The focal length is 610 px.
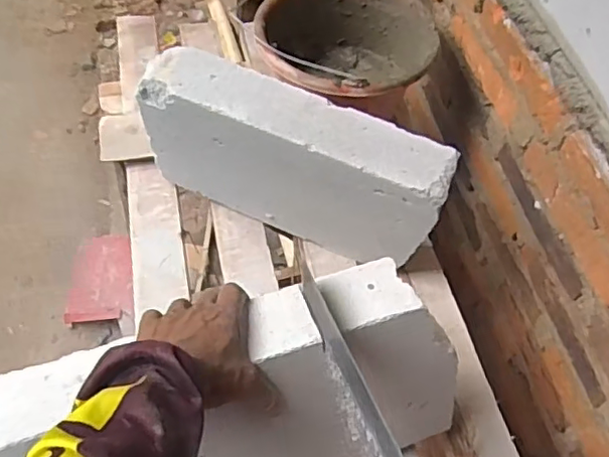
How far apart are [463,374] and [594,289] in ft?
0.593

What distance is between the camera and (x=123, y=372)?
410mm

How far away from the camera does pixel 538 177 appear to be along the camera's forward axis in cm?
75.5

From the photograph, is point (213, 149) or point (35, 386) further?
point (213, 149)

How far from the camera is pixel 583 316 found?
716mm

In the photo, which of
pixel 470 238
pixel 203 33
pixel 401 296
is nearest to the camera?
pixel 401 296

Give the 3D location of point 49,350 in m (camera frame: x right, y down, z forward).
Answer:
(-0.953, 0.459, 2.331)

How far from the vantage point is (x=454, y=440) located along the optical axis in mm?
680

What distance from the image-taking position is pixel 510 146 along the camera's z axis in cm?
80.6

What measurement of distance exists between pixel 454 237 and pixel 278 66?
50.7 centimetres

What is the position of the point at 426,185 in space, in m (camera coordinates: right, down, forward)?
(0.128, -0.045, 0.632)

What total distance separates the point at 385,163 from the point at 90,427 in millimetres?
409

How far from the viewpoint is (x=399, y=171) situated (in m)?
0.640

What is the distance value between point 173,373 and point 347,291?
195 millimetres

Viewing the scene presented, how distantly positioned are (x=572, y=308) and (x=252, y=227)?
1.402 feet

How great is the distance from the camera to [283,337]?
19.75 inches

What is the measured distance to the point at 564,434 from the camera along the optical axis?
820 millimetres

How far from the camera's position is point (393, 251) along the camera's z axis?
29.08 inches

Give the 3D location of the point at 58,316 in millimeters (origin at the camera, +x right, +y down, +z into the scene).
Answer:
(-954, 343, 2418)

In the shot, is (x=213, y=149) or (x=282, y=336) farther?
(x=213, y=149)

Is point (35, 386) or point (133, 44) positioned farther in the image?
point (133, 44)

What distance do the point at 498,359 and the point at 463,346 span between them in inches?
11.62

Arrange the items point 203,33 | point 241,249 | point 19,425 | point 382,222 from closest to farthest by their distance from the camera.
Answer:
point 19,425, point 382,222, point 241,249, point 203,33
